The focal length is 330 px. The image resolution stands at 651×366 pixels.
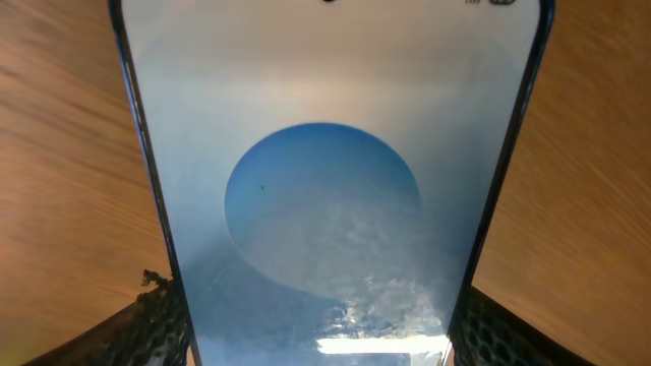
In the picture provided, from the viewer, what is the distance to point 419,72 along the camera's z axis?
0.06 metres

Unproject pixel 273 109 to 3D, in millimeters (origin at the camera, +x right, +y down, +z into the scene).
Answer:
(-11, -15, 66)

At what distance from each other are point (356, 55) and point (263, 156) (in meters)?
0.03

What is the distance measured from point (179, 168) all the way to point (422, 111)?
5.2 centimetres

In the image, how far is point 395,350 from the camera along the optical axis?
0.315 feet

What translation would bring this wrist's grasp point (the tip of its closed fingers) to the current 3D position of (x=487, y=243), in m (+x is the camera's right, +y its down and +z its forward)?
(0.074, -0.007, 0.053)

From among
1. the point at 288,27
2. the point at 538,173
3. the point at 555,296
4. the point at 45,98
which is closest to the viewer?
the point at 288,27

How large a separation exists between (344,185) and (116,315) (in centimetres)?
5.6

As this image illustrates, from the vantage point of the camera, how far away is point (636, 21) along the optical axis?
10.0cm

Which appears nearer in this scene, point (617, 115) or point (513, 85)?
point (513, 85)

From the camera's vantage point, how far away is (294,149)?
7.0 centimetres

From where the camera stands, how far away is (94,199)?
0.407 feet

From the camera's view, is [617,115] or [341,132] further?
[617,115]

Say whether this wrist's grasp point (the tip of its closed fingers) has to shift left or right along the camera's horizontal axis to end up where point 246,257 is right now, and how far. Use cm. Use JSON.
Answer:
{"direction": "left", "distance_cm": 1.9}

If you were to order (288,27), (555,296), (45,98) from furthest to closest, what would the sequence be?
1. (555,296)
2. (45,98)
3. (288,27)

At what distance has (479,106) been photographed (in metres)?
0.07

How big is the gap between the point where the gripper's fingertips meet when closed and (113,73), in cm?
9.3

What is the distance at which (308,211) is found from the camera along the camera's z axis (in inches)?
3.02

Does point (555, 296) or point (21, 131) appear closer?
point (21, 131)

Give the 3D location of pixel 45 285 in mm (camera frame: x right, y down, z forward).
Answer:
(-127, 46, 148)

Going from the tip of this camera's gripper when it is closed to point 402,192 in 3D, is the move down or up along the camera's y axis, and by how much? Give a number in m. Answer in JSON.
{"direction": "up", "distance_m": 0.032}

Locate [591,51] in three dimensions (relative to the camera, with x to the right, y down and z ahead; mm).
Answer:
(85, -42, 104)

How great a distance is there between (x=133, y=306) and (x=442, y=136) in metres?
0.08

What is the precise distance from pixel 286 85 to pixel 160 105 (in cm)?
2.5

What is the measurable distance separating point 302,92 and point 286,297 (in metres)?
0.05

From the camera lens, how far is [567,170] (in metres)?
0.13

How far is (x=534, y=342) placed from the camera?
0.204 ft
